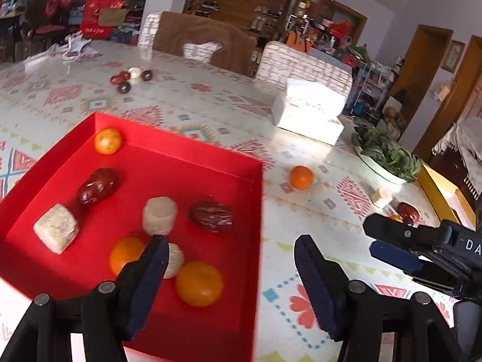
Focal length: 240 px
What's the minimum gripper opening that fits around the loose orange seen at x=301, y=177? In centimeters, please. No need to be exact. Measured across, the loose orange seen at x=301, y=177 comes to 4 centimeters.
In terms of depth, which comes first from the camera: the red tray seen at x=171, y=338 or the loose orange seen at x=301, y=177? When the red tray seen at x=171, y=338 and the loose orange seen at x=301, y=177 are compared by distance to the camera, the closer is the red tray.
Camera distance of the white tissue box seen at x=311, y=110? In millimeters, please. In this image, the depth of the white tissue box seen at x=311, y=110 is roughly 448 millimeters.
